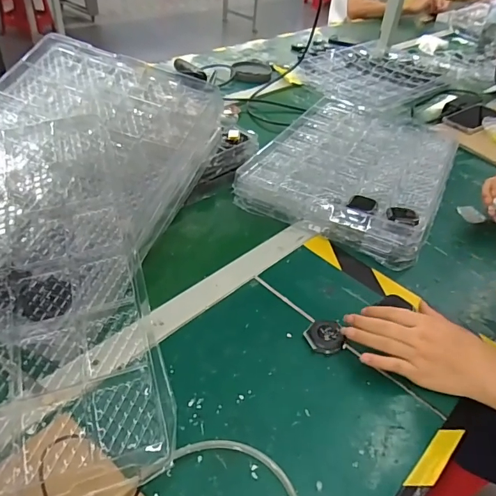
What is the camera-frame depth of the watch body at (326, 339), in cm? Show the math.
Opposite edges: (304, 337), (344, 337)
Actual size across the view: about 4.9 cm
Apparent size = 344 - 304 = 40 px
Focal length: about 420 px
Depth = focal length * actual size / apparent size = 420 * 4.9 / 40 = 51.5 cm
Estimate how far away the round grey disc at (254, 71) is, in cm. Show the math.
Opposite edges: (234, 72), (272, 72)
Actual size across the view: about 10.8 cm
Apparent size = 272 - 234 = 38 px
Depth = focal length * actual size / apparent size = 420 * 10.8 / 38 = 119.4 cm
